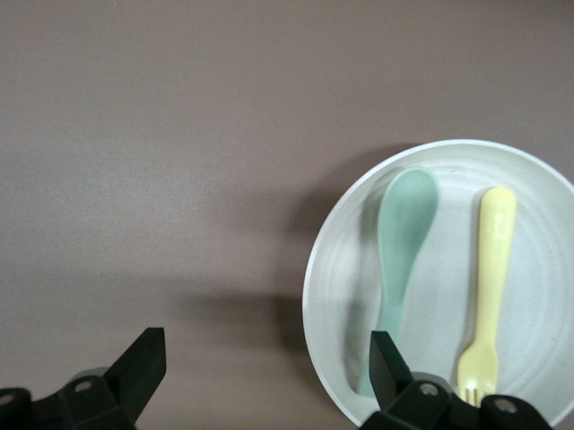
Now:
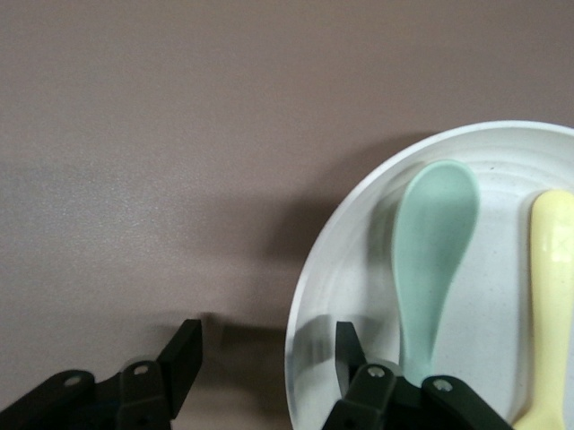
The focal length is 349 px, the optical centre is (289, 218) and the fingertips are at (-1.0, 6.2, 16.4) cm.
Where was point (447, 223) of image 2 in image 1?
[416, 212]
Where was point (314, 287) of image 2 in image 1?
[322, 254]
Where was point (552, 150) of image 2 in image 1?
[494, 159]
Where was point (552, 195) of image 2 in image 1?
[495, 191]
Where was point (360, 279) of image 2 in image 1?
[355, 250]
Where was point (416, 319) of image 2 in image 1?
[393, 280]
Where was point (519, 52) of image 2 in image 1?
[479, 83]
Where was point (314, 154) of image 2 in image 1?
[323, 159]
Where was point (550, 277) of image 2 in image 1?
[491, 250]
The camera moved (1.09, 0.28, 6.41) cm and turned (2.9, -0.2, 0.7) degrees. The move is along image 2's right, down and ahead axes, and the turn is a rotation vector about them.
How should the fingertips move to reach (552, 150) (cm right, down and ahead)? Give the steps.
Match in image 1: (494, 159)
Lens distortion: small
Without the rotation = (494, 159) rotated by (-2.9, 0.2, -0.7) degrees = (493, 174)
Disparity in x = 493 - 552 = -59 px
Pixels from centre = 493 - 289 = 204 px
Depth = (focal length * move right - pixels from centre * move ahead) / disparity = (349 * 1.09 - 204 * 6.41) / (-59) = (380.41 - 1307.64) / (-59) = -927.23 / (-59) = 15.7 cm
Right of the camera ~ 11.9 cm
Down from the camera ~ -3.2 cm
From the fingertips = (right, down, depth) - fingertips = (11.9, -3.2, 15.7) - (-1.0, 6.2, 16.4) = (12.9, -9.4, -0.7) cm
Between the fingers? no
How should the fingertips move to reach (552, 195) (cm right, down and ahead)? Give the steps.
Match in image 1: (495, 191)
Lens distortion: small
Without the rotation = (495, 191) rotated by (-2.9, 0.2, -0.7) degrees = (496, 206)
Disparity in x = 496 - 552 = -56 px
Pixels from centre = 496 - 289 = 207 px
Depth = (focal length * move right - pixels from centre * move ahead) / disparity = (349 * 1.09 - 207 * 6.41) / (-56) = (380.41 - 1326.87) / (-56) = -946.46 / (-56) = 16.9 cm
Right of the camera = (x - centre x) * depth / focal length = (552 - 289) * 16.9 / 349 = 12.7 cm
Down from the camera = (y - centre y) * depth / focal length = (195 - 218) * 16.9 / 349 = -1.1 cm
From the fingertips = (right, down, depth) - fingertips = (12.7, -1.1, 16.9) - (-1.0, 6.2, 16.4) = (13.7, -7.3, 0.5) cm
Between the fingers? no
